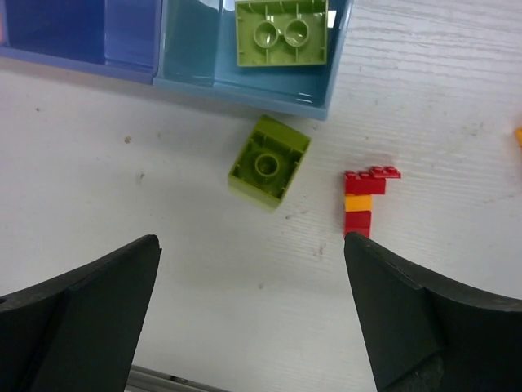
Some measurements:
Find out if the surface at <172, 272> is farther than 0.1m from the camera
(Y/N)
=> Y
